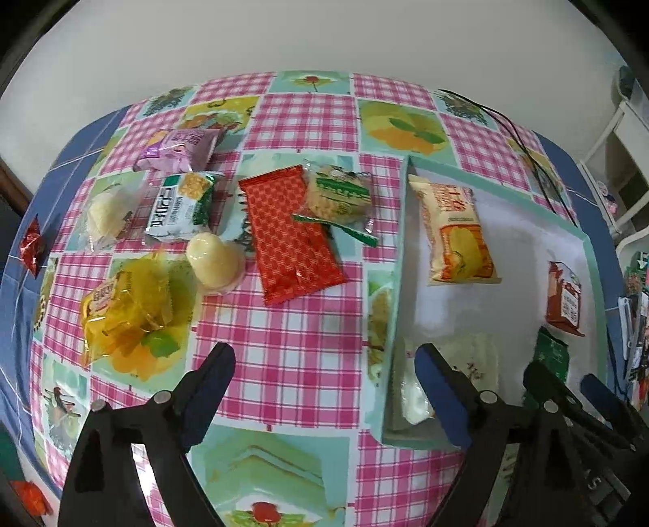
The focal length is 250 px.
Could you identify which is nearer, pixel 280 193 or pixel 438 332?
pixel 438 332

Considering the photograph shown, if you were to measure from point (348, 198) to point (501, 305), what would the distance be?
0.533 feet

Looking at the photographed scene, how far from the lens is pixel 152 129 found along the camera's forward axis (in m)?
0.25

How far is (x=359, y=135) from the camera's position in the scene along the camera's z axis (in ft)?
0.78

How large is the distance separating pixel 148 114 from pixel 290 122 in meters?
0.27

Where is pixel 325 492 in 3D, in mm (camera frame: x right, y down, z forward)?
(2, 149, 126)

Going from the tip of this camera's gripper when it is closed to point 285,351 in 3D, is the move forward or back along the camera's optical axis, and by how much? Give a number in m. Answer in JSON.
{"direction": "forward", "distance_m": 0.035}

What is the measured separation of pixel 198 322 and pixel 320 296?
95mm

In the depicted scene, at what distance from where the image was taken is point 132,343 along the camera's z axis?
0.522 ft

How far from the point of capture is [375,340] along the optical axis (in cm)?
17.0

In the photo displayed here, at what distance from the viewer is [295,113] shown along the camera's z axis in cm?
25.2

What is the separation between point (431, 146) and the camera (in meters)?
0.24

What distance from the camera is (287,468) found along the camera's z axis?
0.13 metres

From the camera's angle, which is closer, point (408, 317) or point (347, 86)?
point (408, 317)

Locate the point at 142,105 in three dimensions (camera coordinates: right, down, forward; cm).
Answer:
(-33.2, -31.9, 28.1)

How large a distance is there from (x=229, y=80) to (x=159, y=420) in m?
0.44

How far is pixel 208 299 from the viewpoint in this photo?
17.7 centimetres

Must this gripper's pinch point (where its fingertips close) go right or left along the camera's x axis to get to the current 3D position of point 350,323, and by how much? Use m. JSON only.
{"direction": "right", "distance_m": 0.020}

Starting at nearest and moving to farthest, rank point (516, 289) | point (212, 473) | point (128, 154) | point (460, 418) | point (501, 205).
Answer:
point (460, 418), point (212, 473), point (516, 289), point (501, 205), point (128, 154)

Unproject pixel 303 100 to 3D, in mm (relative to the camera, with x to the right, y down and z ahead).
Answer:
(-25, -232, 263)

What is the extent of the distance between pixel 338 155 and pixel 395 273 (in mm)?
142

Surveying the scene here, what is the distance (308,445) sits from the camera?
0.14 metres

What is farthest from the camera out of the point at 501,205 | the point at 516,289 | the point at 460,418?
the point at 501,205

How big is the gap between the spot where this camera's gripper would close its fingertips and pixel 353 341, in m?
0.04

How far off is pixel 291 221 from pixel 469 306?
159 mm

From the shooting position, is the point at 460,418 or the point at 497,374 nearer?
the point at 460,418

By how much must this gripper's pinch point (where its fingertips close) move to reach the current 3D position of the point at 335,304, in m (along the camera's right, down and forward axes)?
(0.009, -0.016, 0.048)
